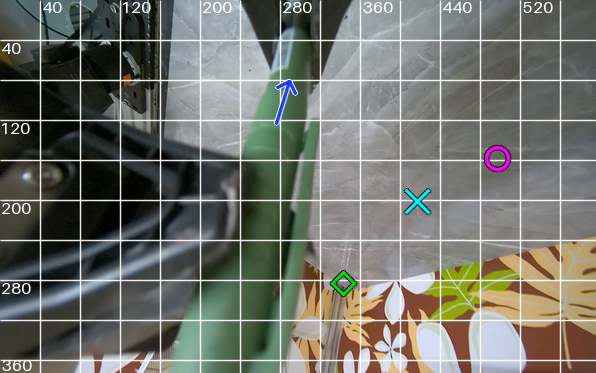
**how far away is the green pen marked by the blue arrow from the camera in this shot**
5.8 cm.

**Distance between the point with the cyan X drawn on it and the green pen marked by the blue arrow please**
40.4 cm.

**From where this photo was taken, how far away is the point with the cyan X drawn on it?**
39.1 cm.

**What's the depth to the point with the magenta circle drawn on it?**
29.7 cm.

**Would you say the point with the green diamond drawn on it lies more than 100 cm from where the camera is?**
No.

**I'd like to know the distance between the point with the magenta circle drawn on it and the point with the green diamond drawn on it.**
54.9 cm.

